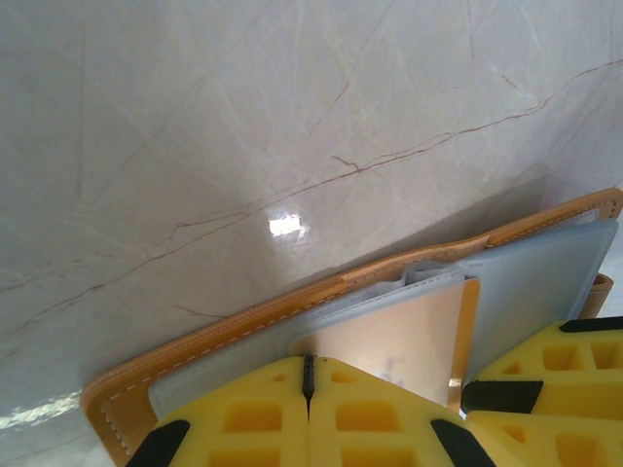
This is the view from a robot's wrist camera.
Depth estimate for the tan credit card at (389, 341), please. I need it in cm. About 10.1 centimetres.
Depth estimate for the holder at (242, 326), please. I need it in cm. About 8.0 centimetres.
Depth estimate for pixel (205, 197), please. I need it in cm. About 6.6 centimetres.
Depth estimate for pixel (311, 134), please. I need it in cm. About 7.1 centimetres.
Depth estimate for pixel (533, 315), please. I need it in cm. About 12.0 centimetres.
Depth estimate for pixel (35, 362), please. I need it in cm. About 6.5 centimetres.
